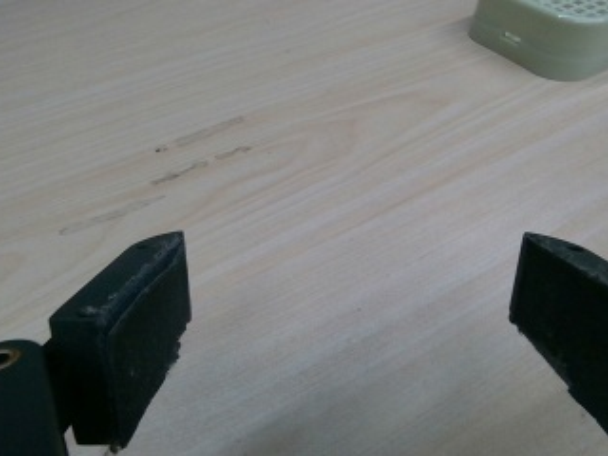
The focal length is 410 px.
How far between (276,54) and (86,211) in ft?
0.526

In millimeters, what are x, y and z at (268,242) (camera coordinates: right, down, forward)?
(-15, 6, 178)

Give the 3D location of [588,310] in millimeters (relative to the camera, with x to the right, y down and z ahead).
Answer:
(52, 15, 73)

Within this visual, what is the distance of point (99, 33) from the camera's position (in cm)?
32.3

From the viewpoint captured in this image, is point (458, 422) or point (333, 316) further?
point (333, 316)

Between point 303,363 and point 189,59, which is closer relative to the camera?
point 303,363

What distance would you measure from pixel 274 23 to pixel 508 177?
0.212 meters

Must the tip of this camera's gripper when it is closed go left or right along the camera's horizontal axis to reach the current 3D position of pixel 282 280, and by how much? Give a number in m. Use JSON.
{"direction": "left", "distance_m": 0.021}

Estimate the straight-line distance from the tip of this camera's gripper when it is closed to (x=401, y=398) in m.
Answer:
0.055

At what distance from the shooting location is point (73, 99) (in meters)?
0.263

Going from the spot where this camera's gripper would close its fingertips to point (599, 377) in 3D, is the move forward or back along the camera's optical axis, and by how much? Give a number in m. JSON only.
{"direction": "back", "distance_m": 0.042}

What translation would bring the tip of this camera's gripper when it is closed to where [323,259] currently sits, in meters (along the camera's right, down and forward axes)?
(-0.005, 0.005, 0.057)

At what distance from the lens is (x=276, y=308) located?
0.158m

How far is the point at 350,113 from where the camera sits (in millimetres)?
231

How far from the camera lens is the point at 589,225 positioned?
16.9 centimetres

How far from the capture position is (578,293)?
7.5cm

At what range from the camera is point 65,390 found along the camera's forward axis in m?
0.068

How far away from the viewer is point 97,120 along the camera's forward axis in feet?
0.811

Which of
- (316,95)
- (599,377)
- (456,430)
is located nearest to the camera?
(599,377)

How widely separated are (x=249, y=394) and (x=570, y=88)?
236 mm

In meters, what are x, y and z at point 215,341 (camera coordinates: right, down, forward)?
(-0.032, 0.041, 0.151)

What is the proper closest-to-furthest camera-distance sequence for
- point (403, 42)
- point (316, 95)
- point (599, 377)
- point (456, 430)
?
point (599, 377) → point (456, 430) → point (316, 95) → point (403, 42)

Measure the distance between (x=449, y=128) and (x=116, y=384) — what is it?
0.199m

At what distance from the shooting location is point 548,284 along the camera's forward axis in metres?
0.083

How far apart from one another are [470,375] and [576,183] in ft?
0.361

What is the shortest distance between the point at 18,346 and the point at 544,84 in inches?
10.62

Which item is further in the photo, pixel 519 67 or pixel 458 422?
pixel 519 67
